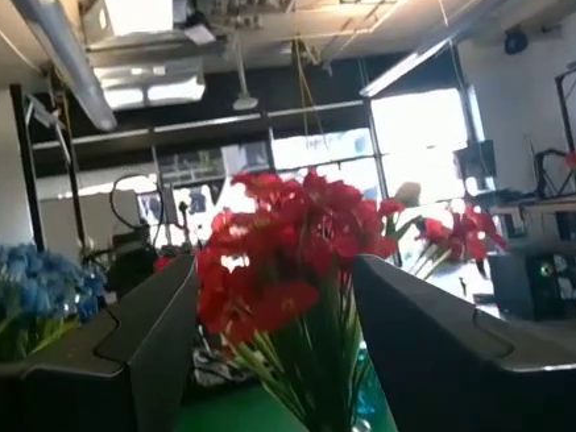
Input: Distance of the red flowers at (286, 268) from the gripper fingertips?
a. 29.5 centimetres
b. 7.9 centimetres
c. 57.1 centimetres
d. 15.3 centimetres
Output: d
